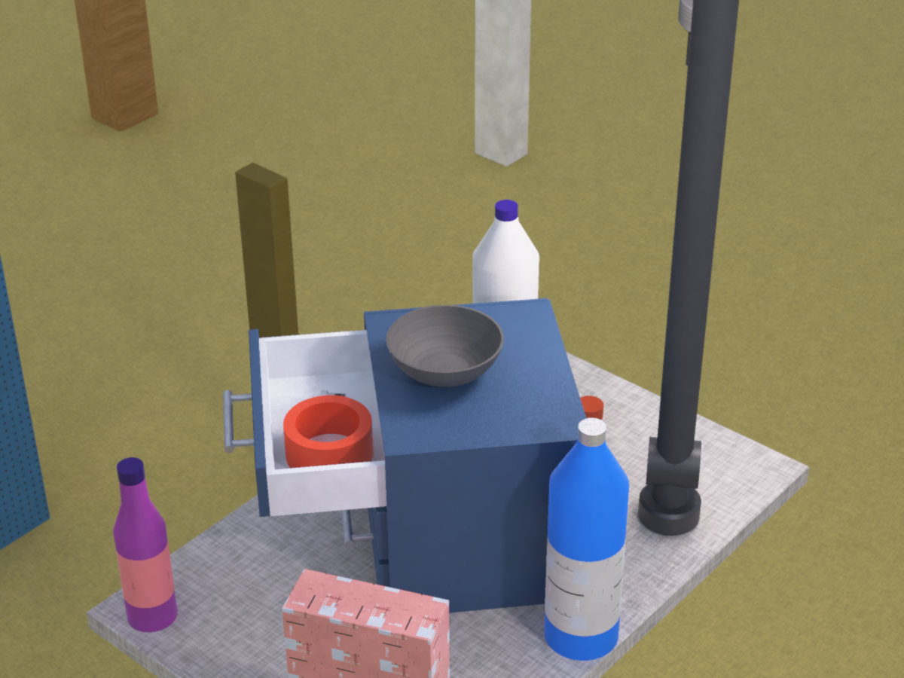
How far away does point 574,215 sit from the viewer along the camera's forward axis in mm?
4448

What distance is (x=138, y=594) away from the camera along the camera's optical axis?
1971 millimetres

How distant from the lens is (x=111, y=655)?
3158 millimetres

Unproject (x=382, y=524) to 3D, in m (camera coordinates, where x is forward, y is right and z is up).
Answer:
(1.946, -0.080, -0.214)

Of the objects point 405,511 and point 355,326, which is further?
point 355,326

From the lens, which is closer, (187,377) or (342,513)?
(342,513)

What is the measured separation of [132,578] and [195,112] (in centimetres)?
314.3

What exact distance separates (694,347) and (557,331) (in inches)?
7.38

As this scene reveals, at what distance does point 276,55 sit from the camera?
17.195ft

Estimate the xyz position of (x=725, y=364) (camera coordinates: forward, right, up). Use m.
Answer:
(3.899, 0.631, -0.060)

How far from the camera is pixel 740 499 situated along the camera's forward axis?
2.195 metres

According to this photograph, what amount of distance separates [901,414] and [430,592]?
79.45 inches

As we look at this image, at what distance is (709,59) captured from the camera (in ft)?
5.650

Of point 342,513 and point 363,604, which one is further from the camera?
point 342,513

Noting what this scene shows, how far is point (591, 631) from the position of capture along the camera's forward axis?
6.358ft

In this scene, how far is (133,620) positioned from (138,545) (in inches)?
4.90

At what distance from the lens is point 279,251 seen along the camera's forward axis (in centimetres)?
324.0
